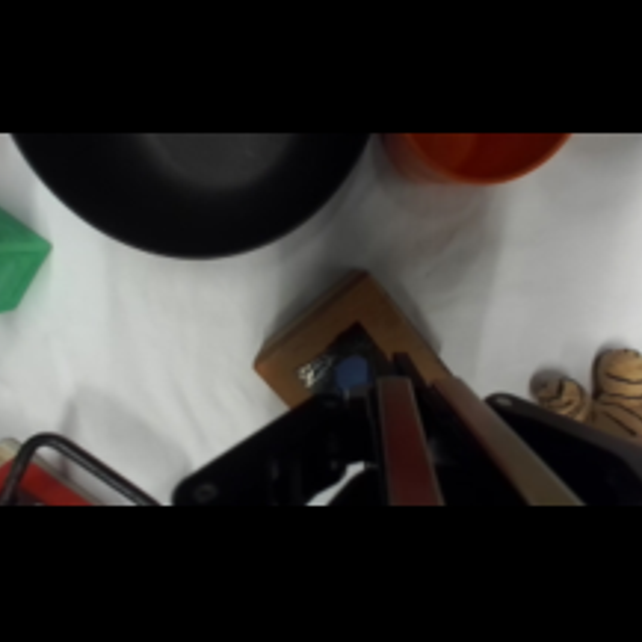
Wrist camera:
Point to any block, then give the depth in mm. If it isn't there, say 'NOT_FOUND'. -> (335, 335), 207 mm
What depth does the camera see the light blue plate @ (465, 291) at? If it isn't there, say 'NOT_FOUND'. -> NOT_FOUND
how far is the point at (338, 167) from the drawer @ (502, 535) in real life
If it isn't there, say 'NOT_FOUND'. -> NOT_FOUND
